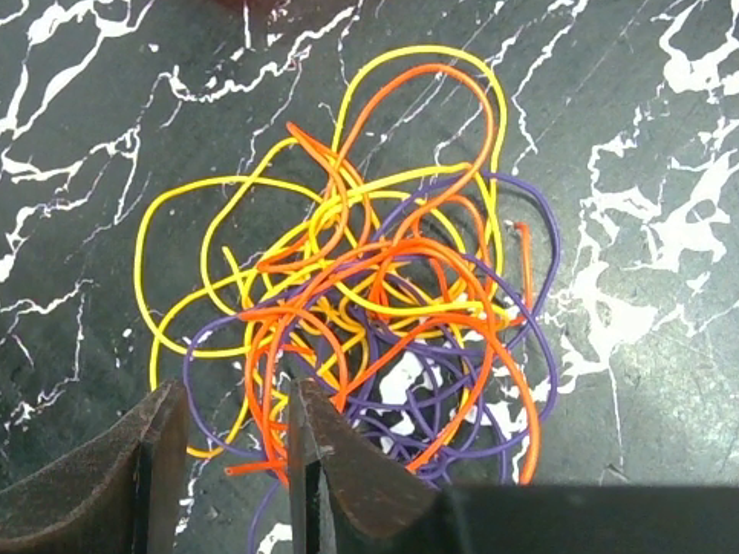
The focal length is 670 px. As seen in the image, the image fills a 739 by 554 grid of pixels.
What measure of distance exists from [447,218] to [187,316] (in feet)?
0.350

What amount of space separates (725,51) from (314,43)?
0.137 m

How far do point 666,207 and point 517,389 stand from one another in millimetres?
75

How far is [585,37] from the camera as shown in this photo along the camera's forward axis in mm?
241

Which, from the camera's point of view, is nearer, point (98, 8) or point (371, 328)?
point (371, 328)

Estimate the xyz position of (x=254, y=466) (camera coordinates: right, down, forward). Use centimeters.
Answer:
(-4.3, 7.1, 24.2)

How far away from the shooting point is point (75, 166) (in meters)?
0.273

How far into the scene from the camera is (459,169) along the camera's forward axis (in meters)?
0.243

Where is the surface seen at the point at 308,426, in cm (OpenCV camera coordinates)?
(-1.1, 2.5, 11.2)

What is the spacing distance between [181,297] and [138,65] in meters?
0.101

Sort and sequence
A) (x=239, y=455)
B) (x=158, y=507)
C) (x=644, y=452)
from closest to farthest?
(x=158, y=507) < (x=644, y=452) < (x=239, y=455)

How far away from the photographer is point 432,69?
0.250 m

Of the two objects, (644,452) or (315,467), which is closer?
(315,467)

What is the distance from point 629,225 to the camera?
23.3 cm

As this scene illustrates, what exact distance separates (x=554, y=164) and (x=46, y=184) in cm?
20.6

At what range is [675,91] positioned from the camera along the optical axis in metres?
0.235

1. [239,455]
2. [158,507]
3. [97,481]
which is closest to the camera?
[97,481]

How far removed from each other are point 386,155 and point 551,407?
0.105m

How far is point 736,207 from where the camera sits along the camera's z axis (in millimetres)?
228

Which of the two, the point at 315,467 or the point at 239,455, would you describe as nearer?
the point at 315,467

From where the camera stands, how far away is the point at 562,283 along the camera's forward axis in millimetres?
234

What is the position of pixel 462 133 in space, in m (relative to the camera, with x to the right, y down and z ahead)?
(0.032, -0.050, 0.245)

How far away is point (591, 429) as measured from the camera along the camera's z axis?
0.749ft
